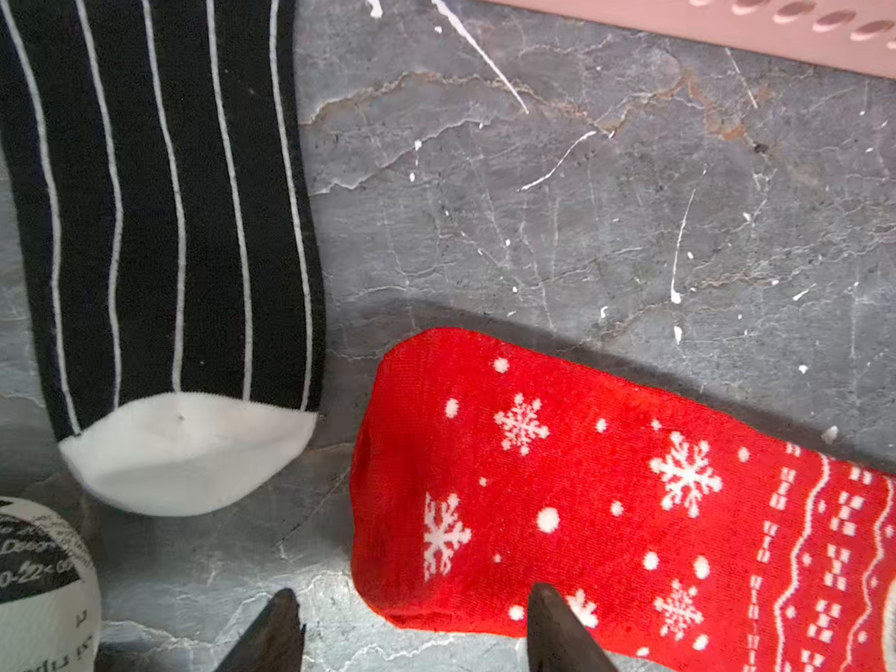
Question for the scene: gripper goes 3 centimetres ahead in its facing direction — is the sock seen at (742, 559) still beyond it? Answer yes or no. Yes
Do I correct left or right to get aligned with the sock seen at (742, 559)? Right
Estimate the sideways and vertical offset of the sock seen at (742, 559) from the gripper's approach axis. Right 11.6 centimetres / down 3.7 centimetres
